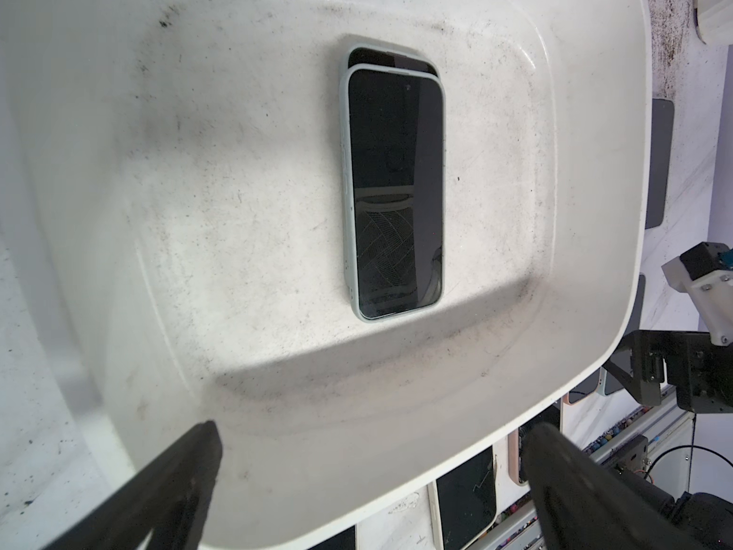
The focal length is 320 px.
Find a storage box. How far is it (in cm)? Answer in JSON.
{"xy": [175, 228], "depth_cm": 17.3}
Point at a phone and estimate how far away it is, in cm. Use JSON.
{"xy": [395, 192], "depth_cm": 21.7}
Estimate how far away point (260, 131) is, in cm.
18.6
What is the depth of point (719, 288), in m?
0.303
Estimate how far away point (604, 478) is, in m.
0.075
